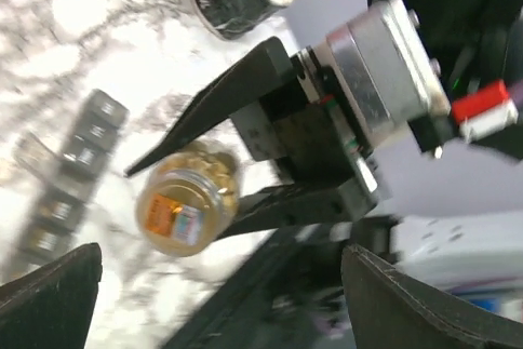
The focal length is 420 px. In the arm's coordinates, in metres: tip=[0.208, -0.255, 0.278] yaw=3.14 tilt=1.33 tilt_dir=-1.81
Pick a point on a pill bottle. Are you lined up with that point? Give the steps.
Pill bottle: pixel (188, 198)
Where the gripper would land, going straight down: (4, 312)
Gap right in the picture ≈ 0.011 m
Gap up in the picture ≈ 0.034 m
Picture right, in the arm's axes = (cos(yaw), sin(yaw)) = (cos(3.14), sin(3.14)) = (-1.000, 0.002)
Picture up, in the arm's axes = (-sin(yaw), cos(yaw)) = (-0.002, -1.000)
Move = gap right × picture right + gap up × picture up = 0.011 × (-1.000, 0.002) + 0.034 × (-0.002, -1.000) = (-0.011, -0.034) m
Goal = tip + move = (0.208, -0.255) + (-0.011, -0.034) = (0.197, -0.289) m
Length of the move = √((-0.011)² + (-0.034)²) = 0.036 m
Lined up (within 0.02 m)? 0.036 ≥ 0.02, so no
